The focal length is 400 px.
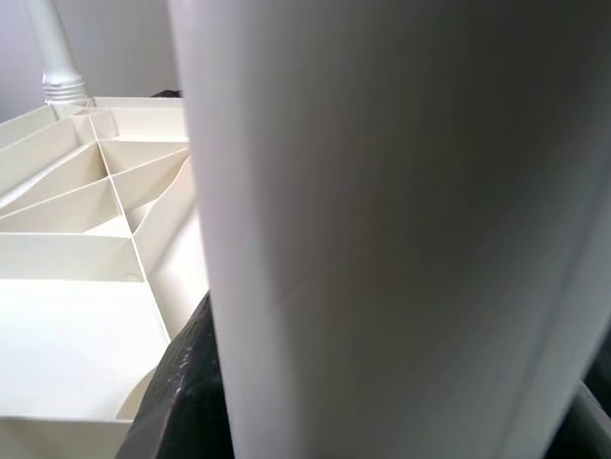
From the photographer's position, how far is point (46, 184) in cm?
30.8

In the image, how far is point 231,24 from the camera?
0.047 m

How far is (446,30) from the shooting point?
0.139 ft

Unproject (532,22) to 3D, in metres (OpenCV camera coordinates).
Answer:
(0.024, -0.022, 0.042)

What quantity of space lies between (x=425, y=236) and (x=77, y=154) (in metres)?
0.379

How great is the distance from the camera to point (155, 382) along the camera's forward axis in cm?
6.3

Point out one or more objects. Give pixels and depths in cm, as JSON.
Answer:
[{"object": "leg", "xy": [385, 240], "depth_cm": 5.1}]

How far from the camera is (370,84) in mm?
45

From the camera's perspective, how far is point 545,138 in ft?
0.151

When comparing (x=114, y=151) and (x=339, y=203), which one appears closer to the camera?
(x=339, y=203)

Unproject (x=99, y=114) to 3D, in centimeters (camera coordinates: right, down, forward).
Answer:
(-22.2, -12.3, 42.4)

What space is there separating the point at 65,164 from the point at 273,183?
0.354 metres

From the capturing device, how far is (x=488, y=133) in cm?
4.6

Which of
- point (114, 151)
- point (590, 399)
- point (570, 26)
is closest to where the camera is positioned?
point (570, 26)

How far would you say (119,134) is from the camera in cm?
42.8

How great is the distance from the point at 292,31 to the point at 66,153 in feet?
1.378

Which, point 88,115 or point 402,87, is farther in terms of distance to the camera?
point 88,115

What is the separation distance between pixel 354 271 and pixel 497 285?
0.019 meters
